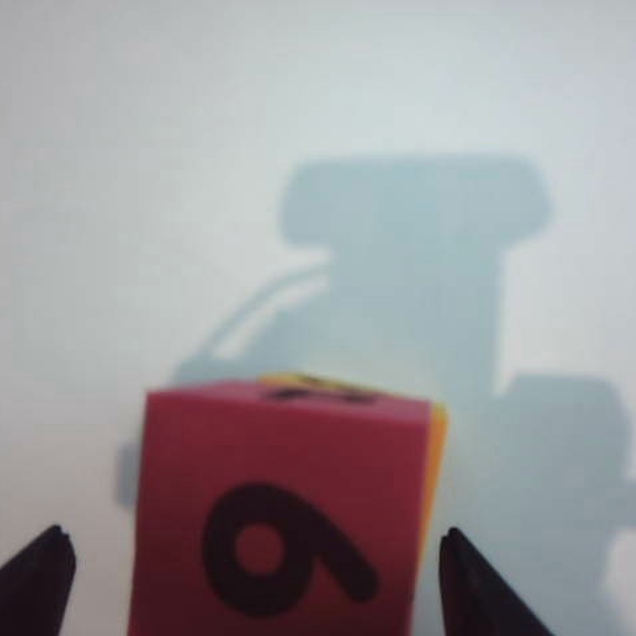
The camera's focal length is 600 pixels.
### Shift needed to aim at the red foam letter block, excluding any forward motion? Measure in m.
0.003 to the right and 0.007 up

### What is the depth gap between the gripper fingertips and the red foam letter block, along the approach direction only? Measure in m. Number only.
0.005

